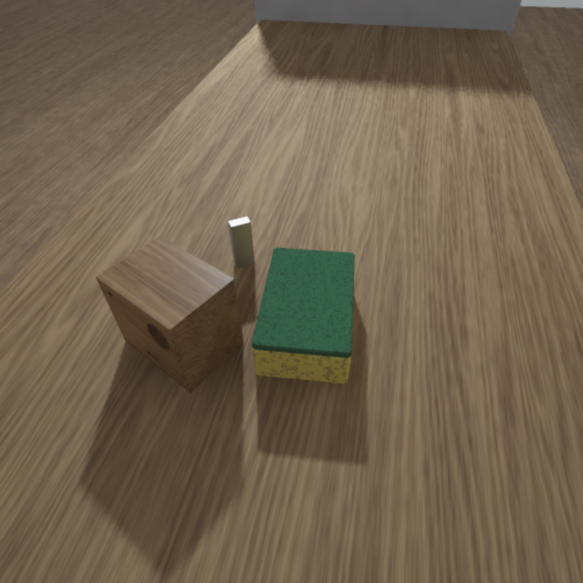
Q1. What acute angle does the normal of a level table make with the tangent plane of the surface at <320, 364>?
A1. 0 degrees

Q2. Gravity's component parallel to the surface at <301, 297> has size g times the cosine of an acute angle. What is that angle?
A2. 90 degrees

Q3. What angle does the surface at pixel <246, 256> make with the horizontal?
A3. 90 degrees

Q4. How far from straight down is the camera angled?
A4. 44 degrees

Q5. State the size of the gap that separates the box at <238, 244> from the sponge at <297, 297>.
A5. 1.2 in

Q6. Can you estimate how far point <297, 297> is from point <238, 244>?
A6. 3.7 in

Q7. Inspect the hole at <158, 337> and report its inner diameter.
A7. 0.9 in

